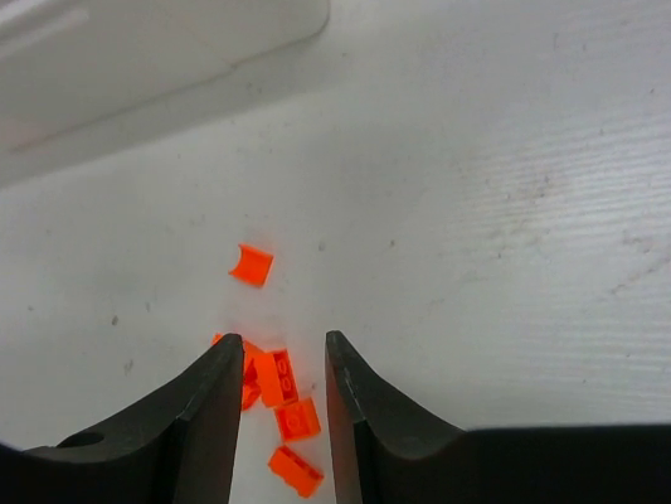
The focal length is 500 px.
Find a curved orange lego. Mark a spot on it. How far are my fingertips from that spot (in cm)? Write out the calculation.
Where the fingertips would meet: at (283, 342), depth: about 14.9 cm
Curved orange lego: at (252, 269), depth: about 23.9 cm
Ahead = object depth - fingertip depth = 23.9 - 14.9 = 9.0 cm
Right of the fingertips: about -1.8 cm
Down from the fingertips: about -2.4 cm
Total distance = sqrt(ahead^2 + right^2 + down^2) = sqrt(9.0^2 + (-1.8)^2 + (-2.4)^2) = 9.5 cm
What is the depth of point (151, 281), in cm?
26.9
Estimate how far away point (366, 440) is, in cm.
7.1
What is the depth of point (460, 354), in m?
0.20
